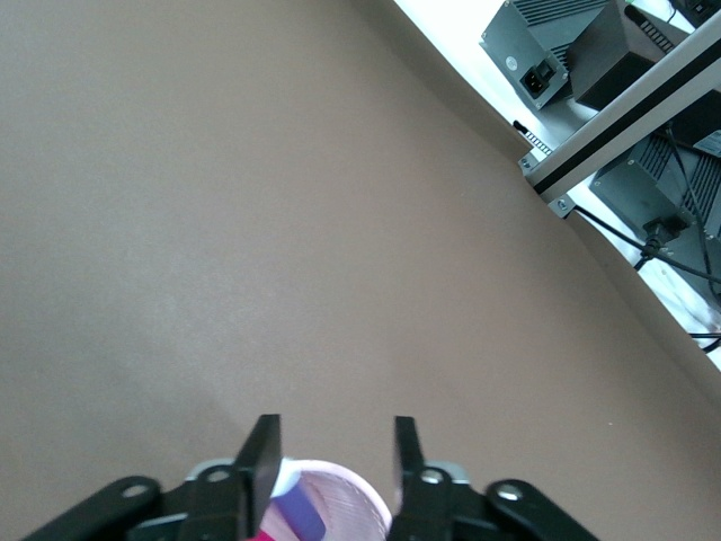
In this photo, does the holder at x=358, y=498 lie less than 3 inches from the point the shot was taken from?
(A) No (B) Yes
A
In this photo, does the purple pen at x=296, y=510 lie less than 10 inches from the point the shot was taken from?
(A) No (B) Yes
B
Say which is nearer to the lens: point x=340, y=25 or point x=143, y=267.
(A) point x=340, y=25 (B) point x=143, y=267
B
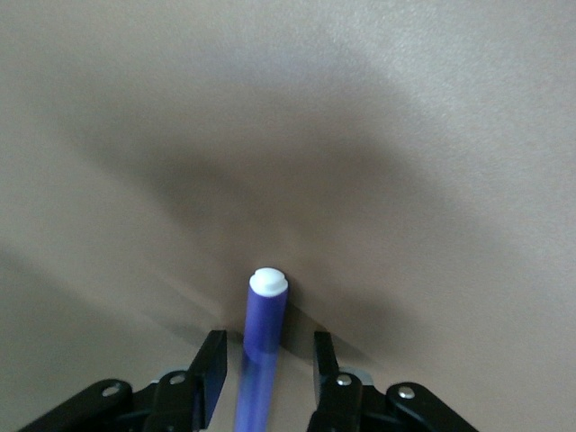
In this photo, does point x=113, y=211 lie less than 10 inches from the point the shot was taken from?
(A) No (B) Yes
B
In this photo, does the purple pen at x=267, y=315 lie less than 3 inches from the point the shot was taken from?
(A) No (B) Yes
A
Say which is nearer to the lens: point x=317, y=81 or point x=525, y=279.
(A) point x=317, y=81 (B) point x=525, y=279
A
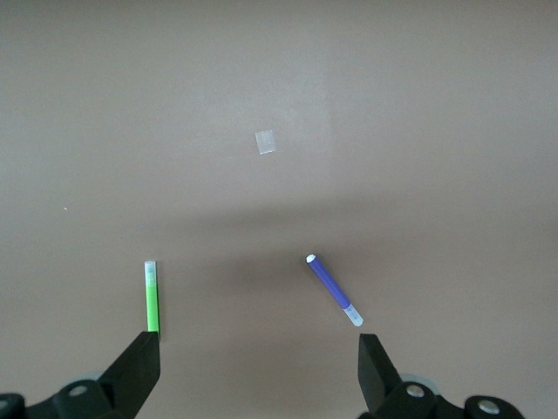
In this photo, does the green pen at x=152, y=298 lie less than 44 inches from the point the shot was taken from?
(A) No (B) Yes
B
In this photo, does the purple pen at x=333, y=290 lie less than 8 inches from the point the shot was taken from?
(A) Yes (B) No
B
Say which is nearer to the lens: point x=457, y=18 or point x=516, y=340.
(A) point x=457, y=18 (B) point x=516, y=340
A
